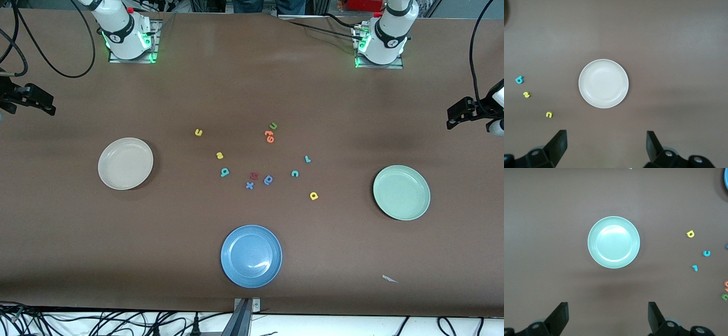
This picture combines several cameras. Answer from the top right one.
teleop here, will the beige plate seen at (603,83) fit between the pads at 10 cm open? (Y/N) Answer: N
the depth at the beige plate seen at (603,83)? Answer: 55.6 cm
